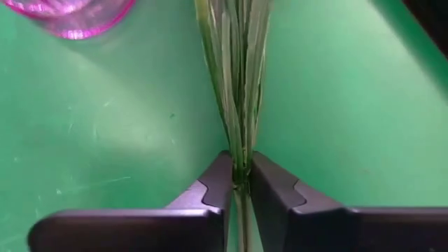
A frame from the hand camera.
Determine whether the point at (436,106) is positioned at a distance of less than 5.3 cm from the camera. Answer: No
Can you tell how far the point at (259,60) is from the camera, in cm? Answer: Approximately 11 cm
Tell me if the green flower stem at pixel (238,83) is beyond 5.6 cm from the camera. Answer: Yes
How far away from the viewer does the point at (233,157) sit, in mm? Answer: Approximately 104 mm
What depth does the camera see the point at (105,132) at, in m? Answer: Approximately 0.12 m
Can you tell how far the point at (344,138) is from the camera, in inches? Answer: Approximately 5 in
